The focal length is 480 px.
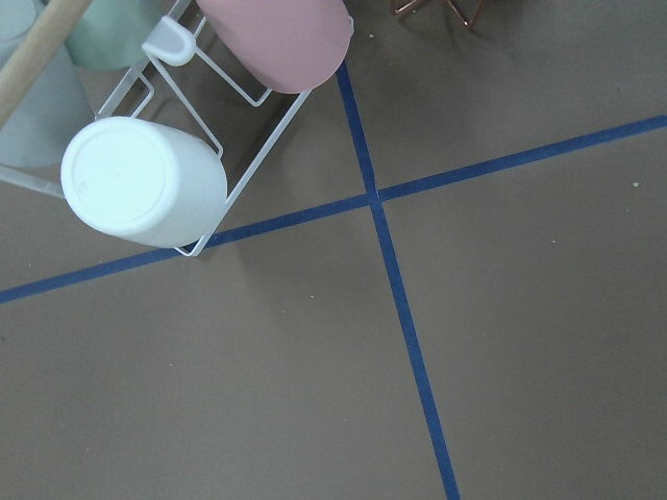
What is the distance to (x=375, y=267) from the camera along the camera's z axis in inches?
15.28

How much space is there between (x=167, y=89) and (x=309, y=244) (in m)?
0.177

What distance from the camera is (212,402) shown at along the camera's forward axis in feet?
1.285

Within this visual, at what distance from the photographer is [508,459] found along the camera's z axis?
0.374 meters

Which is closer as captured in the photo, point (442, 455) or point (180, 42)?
point (180, 42)

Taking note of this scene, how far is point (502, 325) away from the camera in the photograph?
0.379 metres

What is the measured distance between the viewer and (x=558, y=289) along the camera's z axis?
0.378m

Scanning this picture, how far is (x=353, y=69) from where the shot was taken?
1.299 ft

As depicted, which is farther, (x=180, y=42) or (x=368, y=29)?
(x=368, y=29)

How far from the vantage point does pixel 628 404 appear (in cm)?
37.0

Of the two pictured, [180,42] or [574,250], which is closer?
[180,42]

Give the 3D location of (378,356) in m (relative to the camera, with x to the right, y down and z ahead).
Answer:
(0.036, 0.083, 0.385)

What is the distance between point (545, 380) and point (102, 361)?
35.5 centimetres

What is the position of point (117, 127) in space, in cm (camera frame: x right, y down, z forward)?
(-10.4, -6.0, 23.4)

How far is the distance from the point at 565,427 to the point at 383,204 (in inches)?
8.77

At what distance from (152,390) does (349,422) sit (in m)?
0.162

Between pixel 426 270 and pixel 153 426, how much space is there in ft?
0.836

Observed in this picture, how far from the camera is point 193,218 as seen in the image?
0.886ft

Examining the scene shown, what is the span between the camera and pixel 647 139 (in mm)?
378

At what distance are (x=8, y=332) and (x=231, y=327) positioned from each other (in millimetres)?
191

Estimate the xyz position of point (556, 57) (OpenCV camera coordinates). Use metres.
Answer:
(0.177, -0.155, 0.385)
